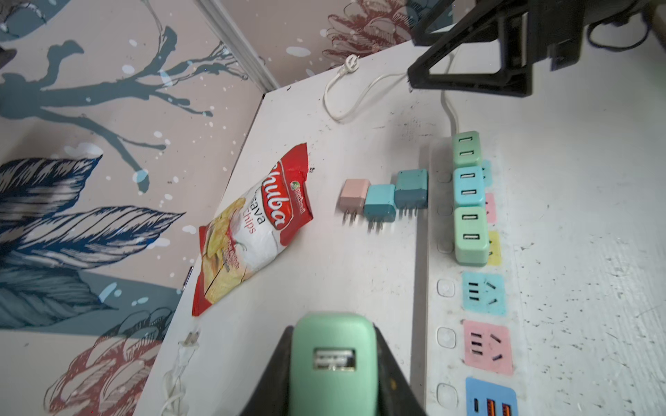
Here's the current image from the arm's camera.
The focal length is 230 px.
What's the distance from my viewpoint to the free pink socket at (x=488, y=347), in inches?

7.9 in

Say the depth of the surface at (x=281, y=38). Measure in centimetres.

60.3 cm

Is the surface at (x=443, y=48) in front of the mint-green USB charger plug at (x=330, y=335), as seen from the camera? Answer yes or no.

no

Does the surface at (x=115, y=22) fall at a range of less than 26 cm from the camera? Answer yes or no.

no

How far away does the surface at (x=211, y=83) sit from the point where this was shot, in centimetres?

58.1 cm

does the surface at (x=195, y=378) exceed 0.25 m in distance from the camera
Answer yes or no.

yes

